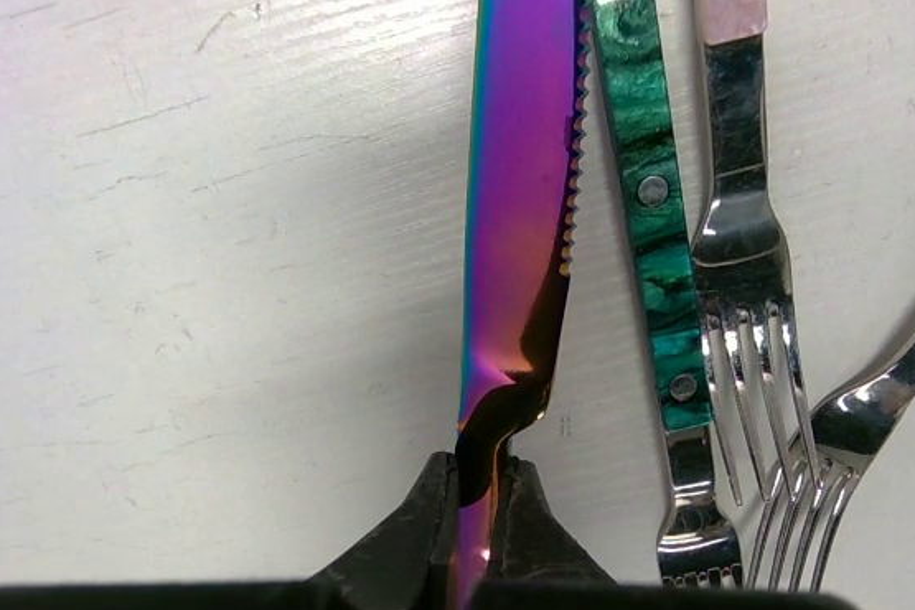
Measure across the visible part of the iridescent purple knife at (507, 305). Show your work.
Physical size ≈ 1.8 cm
Endpoints: (465, 303), (562, 308)
Apparent size = √((562 - 465)² + (308 - 303)²) = 97 px
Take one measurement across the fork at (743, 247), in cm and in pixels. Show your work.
Physical size ≈ 2.1 cm
Endpoints: (693, 253), (785, 243)
Apparent size = √((785 - 693)² + (253 - 243)²) = 93 px
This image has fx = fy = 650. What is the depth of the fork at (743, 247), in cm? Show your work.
Distance from the camera = focal length × physical size / apparent size = 650 × 2.1 / 93 = 14.7 cm
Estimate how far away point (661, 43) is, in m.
0.128
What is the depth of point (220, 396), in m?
0.166
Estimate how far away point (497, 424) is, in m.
0.134
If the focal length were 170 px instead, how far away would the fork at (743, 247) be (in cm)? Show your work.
Distance from the camera = focal length × physical size / apparent size = 170 × 2.1 / 93 = 3.8 cm
